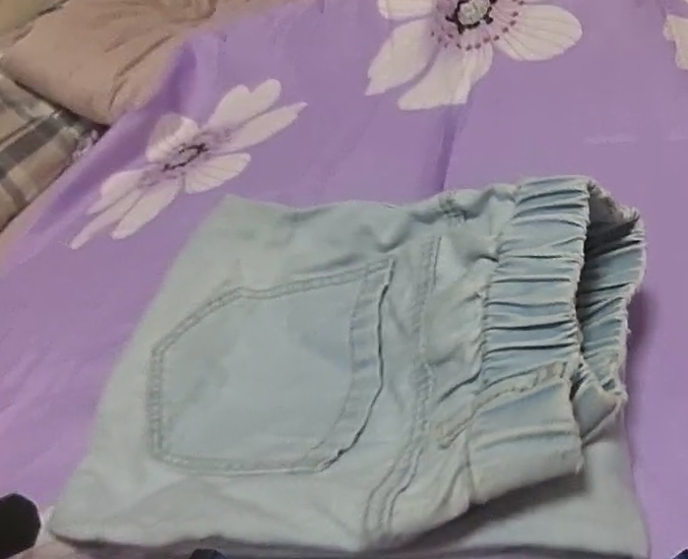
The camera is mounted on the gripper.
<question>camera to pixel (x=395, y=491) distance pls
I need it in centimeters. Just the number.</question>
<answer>17.0</answer>
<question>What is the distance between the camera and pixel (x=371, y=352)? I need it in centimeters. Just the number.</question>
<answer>22.2</answer>
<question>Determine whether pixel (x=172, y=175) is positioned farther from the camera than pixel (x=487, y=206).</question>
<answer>yes</answer>
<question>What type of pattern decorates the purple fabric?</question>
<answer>A floral pattern</answer>
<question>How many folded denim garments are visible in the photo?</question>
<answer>One</answer>
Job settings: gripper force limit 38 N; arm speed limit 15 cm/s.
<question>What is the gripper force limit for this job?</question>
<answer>38 N</answer>
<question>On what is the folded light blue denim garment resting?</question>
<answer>The folded light blue denim garment is resting on a purple sheet with white flowers.</answer>
